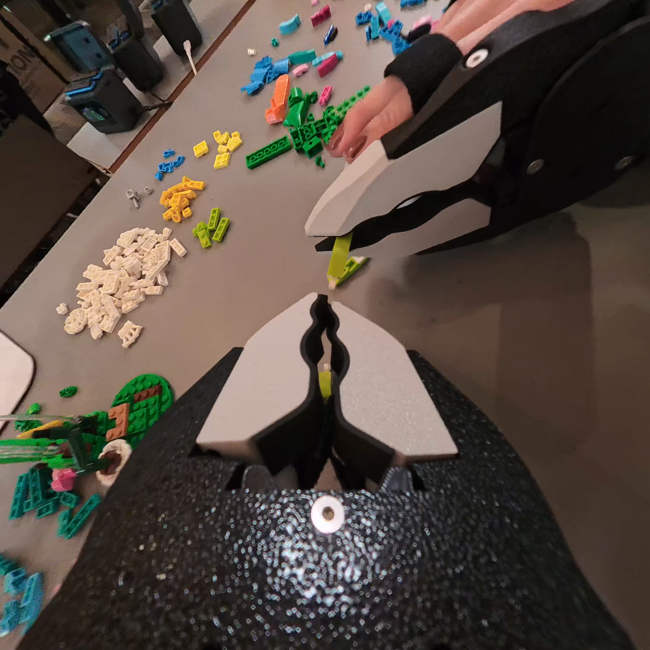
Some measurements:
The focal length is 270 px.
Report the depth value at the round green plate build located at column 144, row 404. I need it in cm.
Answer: 21.0
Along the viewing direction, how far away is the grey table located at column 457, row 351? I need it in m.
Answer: 0.164
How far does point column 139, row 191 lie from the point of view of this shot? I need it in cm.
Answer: 32.8
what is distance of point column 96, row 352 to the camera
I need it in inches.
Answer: 10.2
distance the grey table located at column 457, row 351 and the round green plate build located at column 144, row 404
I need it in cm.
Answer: 22.8
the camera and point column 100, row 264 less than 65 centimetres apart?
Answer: Yes.
